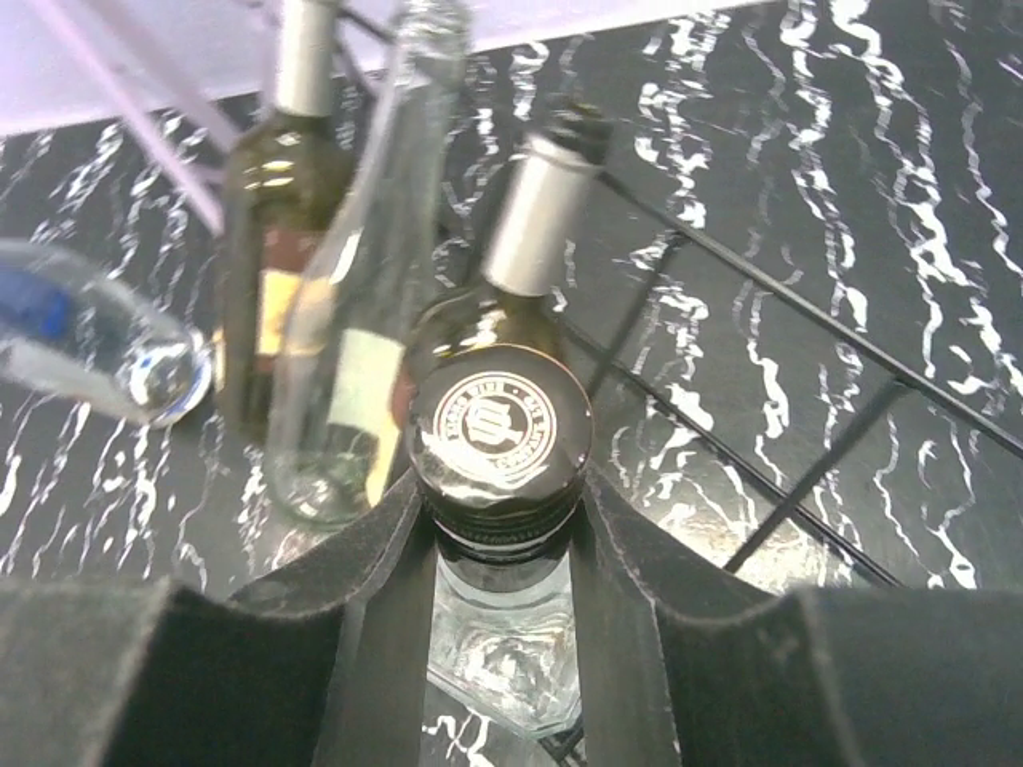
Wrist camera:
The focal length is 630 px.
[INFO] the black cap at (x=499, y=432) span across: 3.0 cm
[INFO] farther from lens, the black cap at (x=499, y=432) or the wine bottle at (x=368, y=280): the wine bottle
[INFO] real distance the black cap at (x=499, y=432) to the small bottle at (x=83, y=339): 42.0 cm
